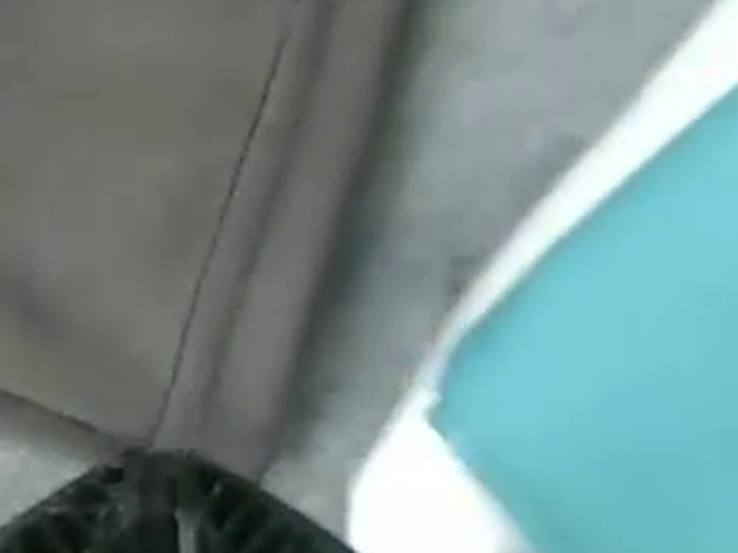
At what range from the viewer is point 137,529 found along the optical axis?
0.391 feet

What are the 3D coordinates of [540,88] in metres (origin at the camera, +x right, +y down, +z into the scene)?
(0.028, -0.031, 0.188)

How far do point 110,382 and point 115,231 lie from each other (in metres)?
0.024

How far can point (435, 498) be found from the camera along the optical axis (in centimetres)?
18.2

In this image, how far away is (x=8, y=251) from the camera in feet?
0.559

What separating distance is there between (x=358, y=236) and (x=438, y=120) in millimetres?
23

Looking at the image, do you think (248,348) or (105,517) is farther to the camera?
(248,348)

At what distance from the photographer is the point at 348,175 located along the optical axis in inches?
7.17

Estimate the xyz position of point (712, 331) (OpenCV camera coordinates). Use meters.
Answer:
(0.046, 0.008, 0.152)

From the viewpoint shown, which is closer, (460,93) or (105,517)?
(105,517)

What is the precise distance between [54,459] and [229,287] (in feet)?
0.139

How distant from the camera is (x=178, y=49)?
0.572 ft

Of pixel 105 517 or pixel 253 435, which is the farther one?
pixel 253 435

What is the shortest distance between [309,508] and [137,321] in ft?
0.166

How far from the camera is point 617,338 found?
15.1 cm

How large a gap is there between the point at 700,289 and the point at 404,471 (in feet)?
0.195

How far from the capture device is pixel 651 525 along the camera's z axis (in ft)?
0.512

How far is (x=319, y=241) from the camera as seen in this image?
0.588ft

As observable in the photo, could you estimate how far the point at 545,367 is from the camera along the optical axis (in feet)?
0.496

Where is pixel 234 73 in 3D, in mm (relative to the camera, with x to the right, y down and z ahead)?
(-21, -32, 175)
